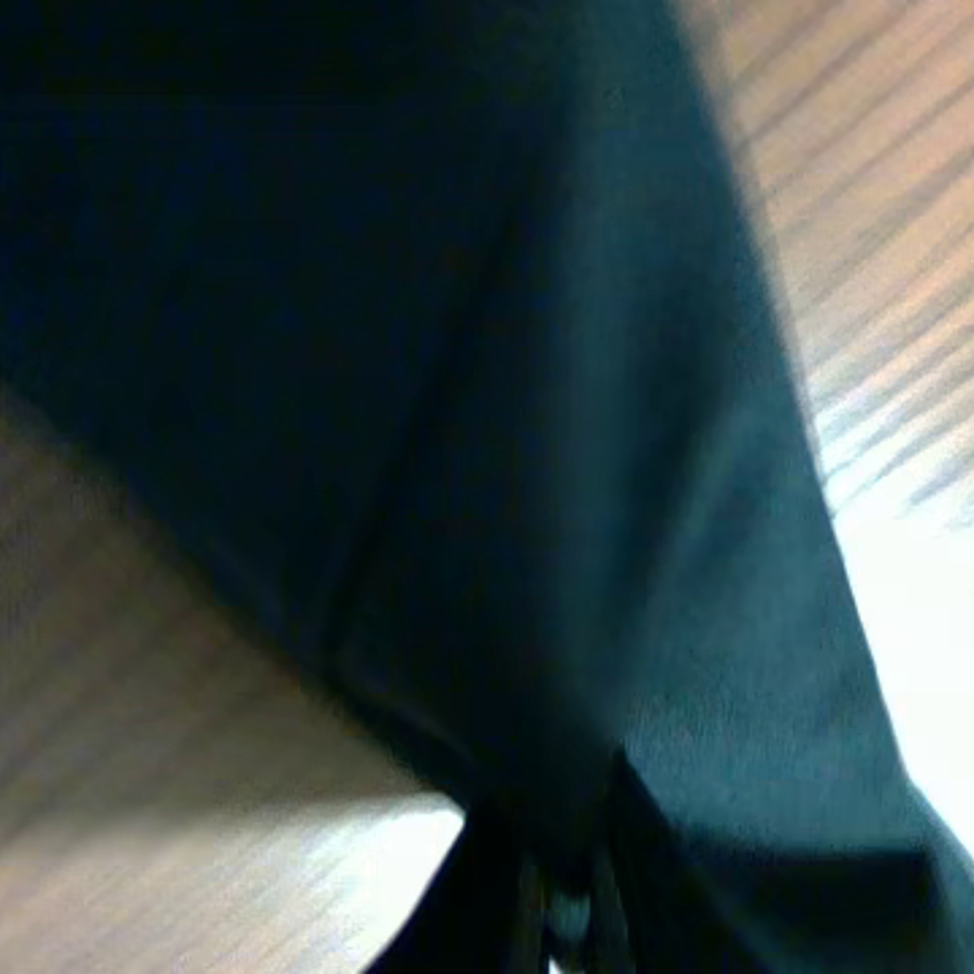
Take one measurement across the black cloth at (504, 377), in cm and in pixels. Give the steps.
Physical size ≈ 6.0 cm
Endpoints: (221, 593), (738, 200)
Size in pixels = √((738 − 221)² + (593 − 200)²) = 649 px
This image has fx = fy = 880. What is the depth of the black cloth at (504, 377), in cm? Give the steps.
Depth = focal length × physical size / size in pixels = 880 × 6.0 / 649 = 8.1 cm
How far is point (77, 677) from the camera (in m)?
0.084
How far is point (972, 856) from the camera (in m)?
0.117
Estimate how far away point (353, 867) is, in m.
0.096
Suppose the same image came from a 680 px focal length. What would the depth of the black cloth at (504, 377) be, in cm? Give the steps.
Depth = focal length × physical size / size in pixels = 680 × 6.0 / 649 = 6.3 cm
